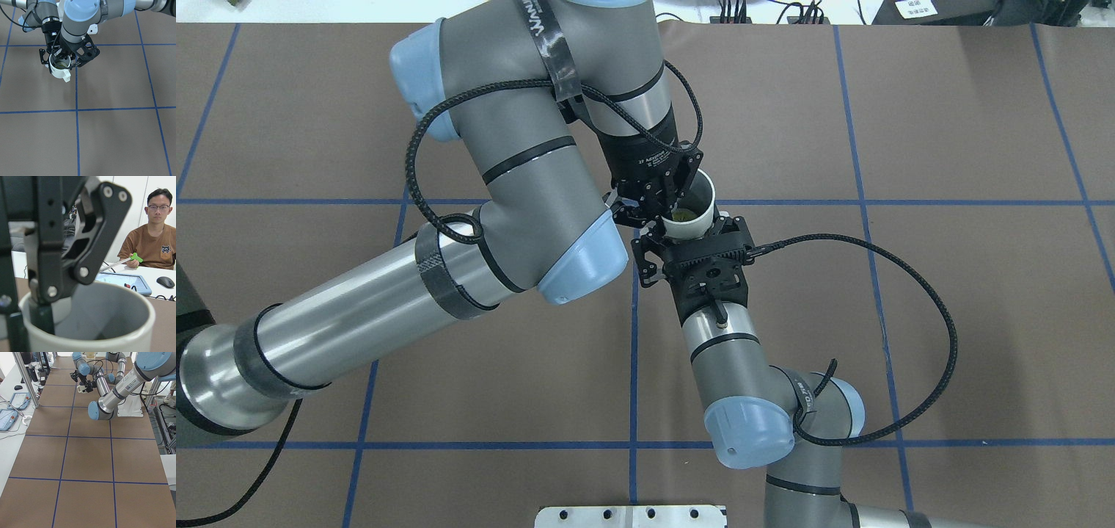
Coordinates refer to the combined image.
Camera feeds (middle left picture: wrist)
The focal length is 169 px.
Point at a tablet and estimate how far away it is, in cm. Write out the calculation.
Position in the image: (124, 280)
Opposite edges: (102, 272), (150, 287)
Size in the image = √((150 - 102)² + (287 - 272)²) = 50 px
Physical size ≈ 27.5 cm
Depth = focal length × physical size / size in the image = 169 × 27.5 / 50 = 93.0 cm
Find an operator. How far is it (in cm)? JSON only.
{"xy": [155, 245], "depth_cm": 142.3}
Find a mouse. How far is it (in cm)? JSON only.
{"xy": [165, 282], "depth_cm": 97.3}
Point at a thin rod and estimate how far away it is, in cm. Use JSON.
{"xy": [121, 262], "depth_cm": 113.2}
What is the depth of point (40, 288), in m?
0.088
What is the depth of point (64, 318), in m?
0.100
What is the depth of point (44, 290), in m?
0.089
